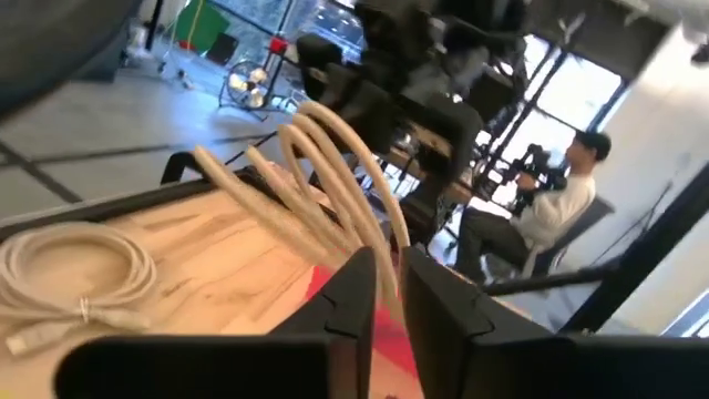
If you measured straight from the spot at (594, 41) to the person at (565, 211) with a ruler, what would you get? (in meters) Roughly is fine. Return JSON.
=> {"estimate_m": 2.7}
How far off is the person at (565, 211) from whoever took this picture? (in meters) Roughly is fine. Return JSON.
=> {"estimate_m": 2.1}
At what distance from the camera does the spot at (62, 135) appear? (in meters) Roughly is fine. Return JSON.
=> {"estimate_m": 2.2}
